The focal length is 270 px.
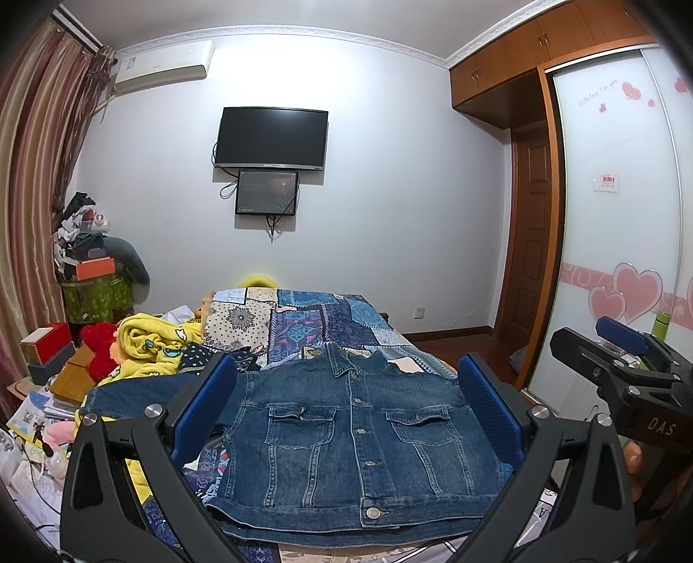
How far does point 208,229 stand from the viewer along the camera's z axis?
1614 millimetres

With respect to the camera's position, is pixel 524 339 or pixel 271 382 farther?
pixel 524 339

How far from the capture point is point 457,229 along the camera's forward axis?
208.1 cm

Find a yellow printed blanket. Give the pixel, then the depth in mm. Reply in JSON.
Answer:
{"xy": [152, 347], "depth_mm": 564}

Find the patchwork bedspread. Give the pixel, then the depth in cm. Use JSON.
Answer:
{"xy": [312, 325], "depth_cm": 91.2}

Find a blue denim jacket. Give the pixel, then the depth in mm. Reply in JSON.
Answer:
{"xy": [347, 438], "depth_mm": 393}

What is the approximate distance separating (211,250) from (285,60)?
1524mm

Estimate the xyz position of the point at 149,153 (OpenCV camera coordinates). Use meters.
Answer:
(-1.435, -0.900, 1.359)

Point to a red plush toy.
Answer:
(98, 347)

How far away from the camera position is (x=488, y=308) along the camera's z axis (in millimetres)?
2363

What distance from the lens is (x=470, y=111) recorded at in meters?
1.813

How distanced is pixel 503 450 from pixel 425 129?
2242mm

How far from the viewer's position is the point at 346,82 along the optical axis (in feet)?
5.279

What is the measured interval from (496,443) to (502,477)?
13.72 inches

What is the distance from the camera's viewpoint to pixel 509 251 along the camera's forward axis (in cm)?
213.5

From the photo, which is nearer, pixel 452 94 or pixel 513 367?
pixel 513 367

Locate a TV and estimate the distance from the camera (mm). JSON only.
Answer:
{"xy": [271, 137], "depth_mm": 1529}

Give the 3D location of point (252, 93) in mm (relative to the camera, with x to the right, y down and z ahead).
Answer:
(-678, -1316, 1467)

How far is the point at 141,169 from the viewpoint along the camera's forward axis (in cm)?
136.9

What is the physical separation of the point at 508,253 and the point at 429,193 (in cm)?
97.8

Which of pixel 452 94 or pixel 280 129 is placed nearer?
pixel 280 129

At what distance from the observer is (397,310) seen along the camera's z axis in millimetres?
2102
